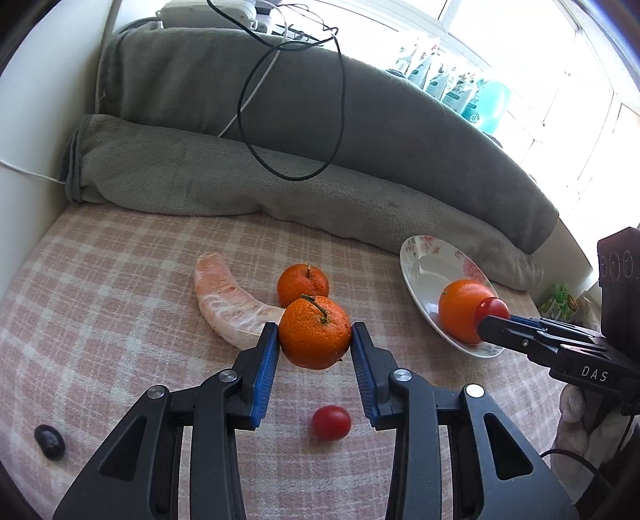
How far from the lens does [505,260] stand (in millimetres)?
344

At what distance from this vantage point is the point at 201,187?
22.4 cm

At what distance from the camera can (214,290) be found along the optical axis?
16.7cm

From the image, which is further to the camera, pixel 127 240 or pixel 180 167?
pixel 180 167

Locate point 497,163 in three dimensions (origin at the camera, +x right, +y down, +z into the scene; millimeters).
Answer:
(267, -151, 264)

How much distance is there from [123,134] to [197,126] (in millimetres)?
92

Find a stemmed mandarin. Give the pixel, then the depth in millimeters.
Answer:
[315,338], 105 millimeters

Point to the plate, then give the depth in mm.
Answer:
[423, 272], 286 mm

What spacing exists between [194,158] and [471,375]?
37.9 cm

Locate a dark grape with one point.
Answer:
(49, 440)

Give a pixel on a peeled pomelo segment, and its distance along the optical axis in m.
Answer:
(227,303), 0.161 m

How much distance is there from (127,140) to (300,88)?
197 mm

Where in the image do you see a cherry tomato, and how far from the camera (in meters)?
[331, 421], 0.129 meters

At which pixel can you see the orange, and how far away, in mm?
(459, 310), 202 mm

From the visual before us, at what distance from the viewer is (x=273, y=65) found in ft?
0.606

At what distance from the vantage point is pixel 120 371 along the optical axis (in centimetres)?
11.3

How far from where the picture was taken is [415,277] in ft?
0.886

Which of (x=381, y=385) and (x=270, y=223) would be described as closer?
(x=381, y=385)

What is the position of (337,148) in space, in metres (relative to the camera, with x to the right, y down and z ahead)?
(0.020, -0.109, 0.209)

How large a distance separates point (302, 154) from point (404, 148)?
0.407 feet

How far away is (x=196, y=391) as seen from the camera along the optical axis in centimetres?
7.2

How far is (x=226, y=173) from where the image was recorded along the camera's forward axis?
8.84 inches

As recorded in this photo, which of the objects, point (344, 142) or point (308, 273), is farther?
point (344, 142)
